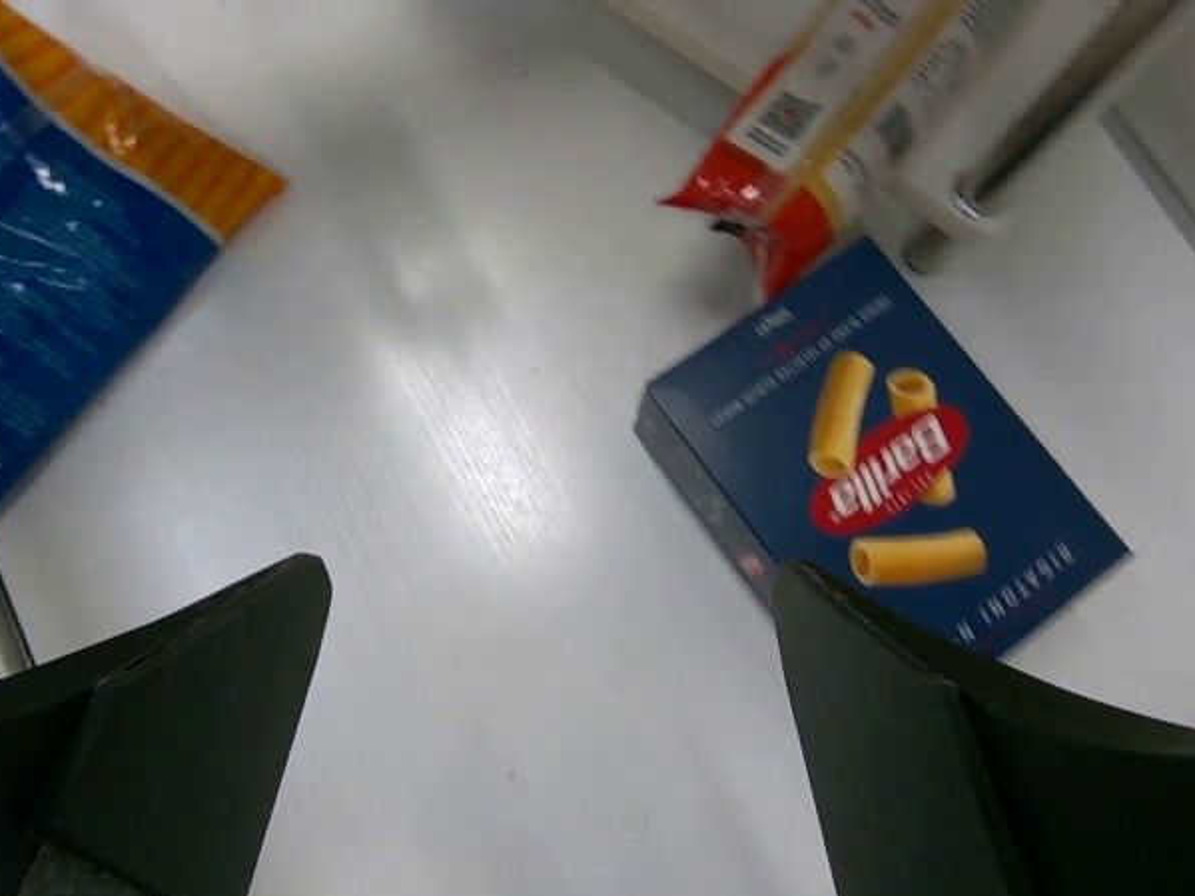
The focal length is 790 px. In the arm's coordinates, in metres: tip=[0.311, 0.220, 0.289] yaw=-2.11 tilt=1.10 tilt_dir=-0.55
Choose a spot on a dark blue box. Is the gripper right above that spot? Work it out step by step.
Dark blue box: pixel (930, 499)
Spot straight below the gripper: (552, 624)
Gap right in the image ≈ 0.171 m
Gap up in the image ≈ 0.055 m
Image right, in the arm's axes = (cos(yaw), sin(yaw)) = (cos(-2.11), sin(-2.11)) = (-0.513, -0.858)
Image up, in the arm's axes = (-sin(yaw), cos(yaw)) = (0.858, -0.513)
Move = gap right × image right + gap up × image up = 0.171 × (-0.513, -0.858) + 0.055 × (0.858, -0.513) = (-0.041, -0.175) m
Goal = tip + move = (0.311, 0.220) + (-0.041, -0.175) = (0.270, 0.045) m
Length of the move = √((-0.041)² + (-0.175)²) = 0.180 m
Lined up (within 0.02 m)? 0.180 ≥ 0.02, so no
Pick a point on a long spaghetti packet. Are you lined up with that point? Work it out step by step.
Long spaghetti packet: pixel (78, 204)
Spot straight below the gripper: (552, 624)
Gap right in the image ≈ -0.245 m
Gap up in the image ≈ 0.205 m
Image right, in the arm's axes = (cos(yaw), sin(yaw)) = (cos(-2.11), sin(-2.11)) = (-0.513, -0.858)
Image up, in the arm's axes = (-sin(yaw), cos(yaw)) = (0.858, -0.513)
Move = gap right × image right + gap up × image up = -0.245 × (-0.513, -0.858) + 0.205 × (0.858, -0.513) = (0.302, 0.105) m
Goal = tip + move = (0.311, 0.220) + (0.302, 0.105) = (0.613, 0.325) m
Length of the move = √(0.302² + 0.105²) = 0.320 m
Lined up (within 0.02 m)? 0.320 ≥ 0.02, so no
